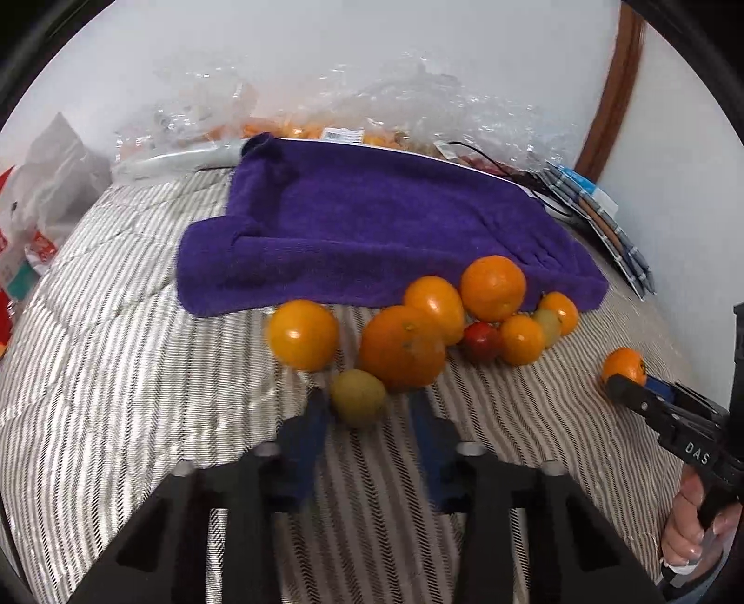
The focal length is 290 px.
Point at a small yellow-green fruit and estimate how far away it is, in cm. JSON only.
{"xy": [358, 397], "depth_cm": 11.1}
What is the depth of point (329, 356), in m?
0.127
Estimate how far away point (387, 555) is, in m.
0.085
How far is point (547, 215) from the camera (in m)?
0.288
